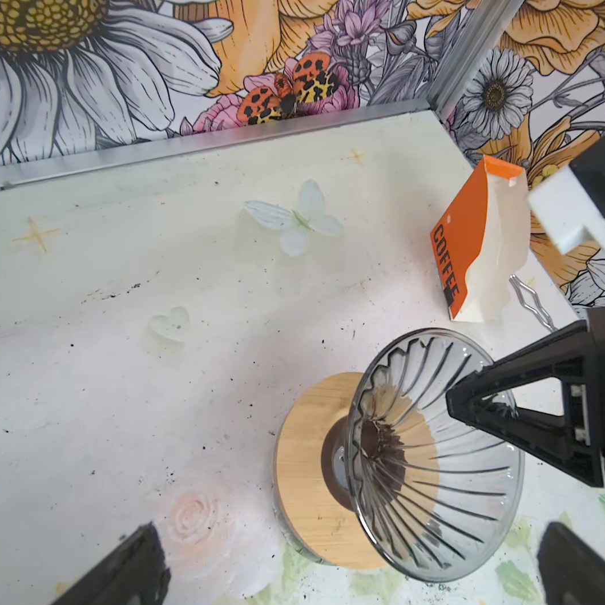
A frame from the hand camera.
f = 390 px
[request] Advance the TCP 20 centimeters along its approach direction: would it remain short of the orange box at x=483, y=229? (Y/N)
[reply] Y.
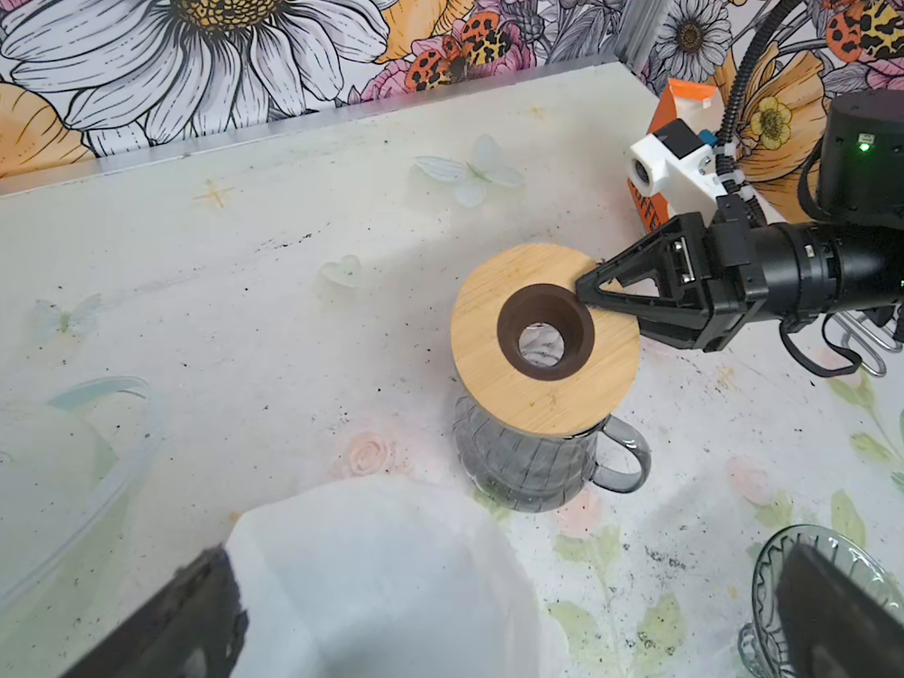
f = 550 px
[request] Advance the TCP 50 centimeters along its approach direction: would it remain short of the round wooden collar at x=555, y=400? (Y/N)
[reply] N.
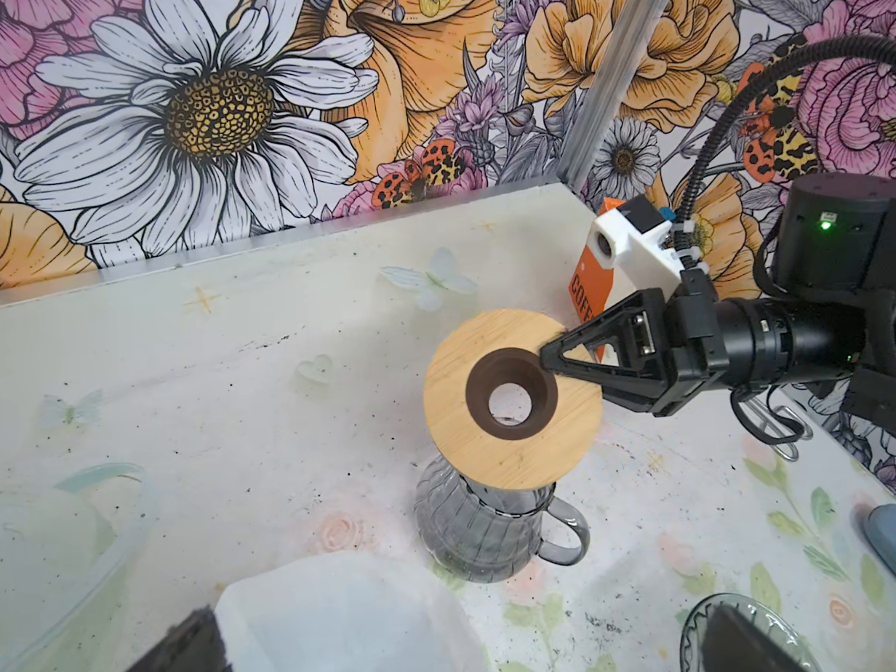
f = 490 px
[request] Advance the TCP 9 centimeters along its approach direction: would it remain short of the round wooden collar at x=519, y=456? (Y/N)
[reply] Y.
